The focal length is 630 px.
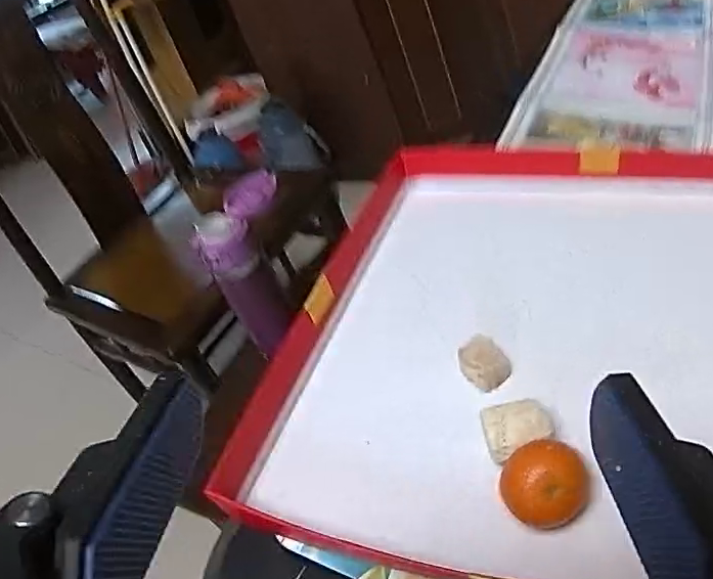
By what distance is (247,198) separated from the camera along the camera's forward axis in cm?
66.5

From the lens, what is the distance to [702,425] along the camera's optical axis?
0.793 ft

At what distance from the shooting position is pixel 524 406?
255mm

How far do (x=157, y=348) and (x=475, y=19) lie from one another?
3.875 feet

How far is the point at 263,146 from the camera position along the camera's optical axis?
175.8 centimetres

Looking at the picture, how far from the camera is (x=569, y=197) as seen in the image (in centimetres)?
37.4

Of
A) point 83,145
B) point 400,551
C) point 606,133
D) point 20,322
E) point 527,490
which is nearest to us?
point 527,490

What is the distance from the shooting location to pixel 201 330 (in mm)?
880

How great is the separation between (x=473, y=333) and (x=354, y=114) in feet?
4.92

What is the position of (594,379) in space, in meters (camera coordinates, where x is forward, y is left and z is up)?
(0.279, -0.110, -0.044)

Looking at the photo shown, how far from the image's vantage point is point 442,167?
414 mm

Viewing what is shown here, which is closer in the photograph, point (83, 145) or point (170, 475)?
point (170, 475)

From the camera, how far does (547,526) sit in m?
0.23

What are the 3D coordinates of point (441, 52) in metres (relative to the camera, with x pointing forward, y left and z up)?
(1.588, -0.224, 0.628)

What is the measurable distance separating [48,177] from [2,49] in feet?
7.60

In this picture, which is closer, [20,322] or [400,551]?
[400,551]

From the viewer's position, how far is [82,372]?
1685 millimetres

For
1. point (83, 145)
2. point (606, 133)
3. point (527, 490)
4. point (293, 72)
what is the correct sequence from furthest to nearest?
point (293, 72), point (83, 145), point (606, 133), point (527, 490)

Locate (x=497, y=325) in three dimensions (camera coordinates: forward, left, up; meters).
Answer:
(0.322, -0.073, -0.020)

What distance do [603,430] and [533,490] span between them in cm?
12.7

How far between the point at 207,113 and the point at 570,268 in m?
1.78

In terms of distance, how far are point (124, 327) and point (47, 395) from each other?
0.95 meters
